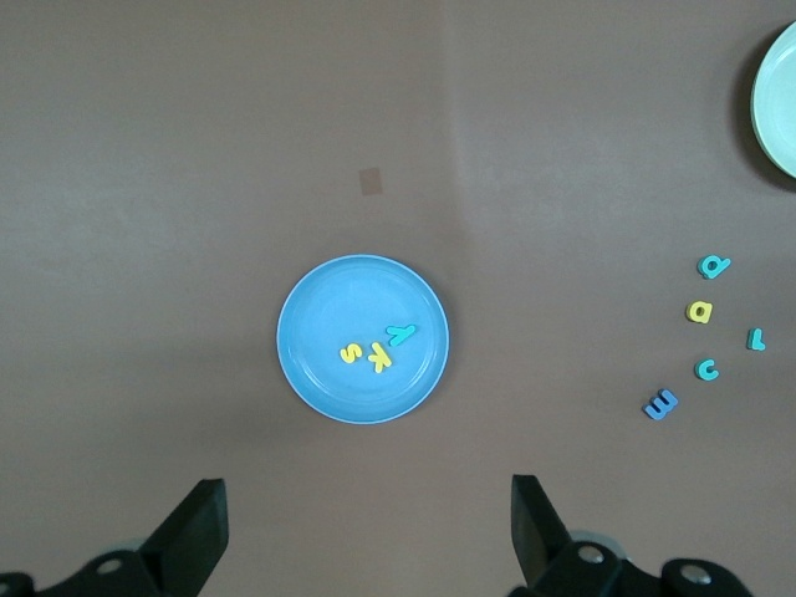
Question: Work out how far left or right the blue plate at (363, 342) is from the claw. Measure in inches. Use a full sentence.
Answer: To line the gripper up with the blue plate at (363, 342), it needs to move 1.4 in left.

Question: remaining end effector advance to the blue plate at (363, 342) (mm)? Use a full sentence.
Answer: The approach depth from the fingertips to the blue plate at (363, 342) is about 408 mm.

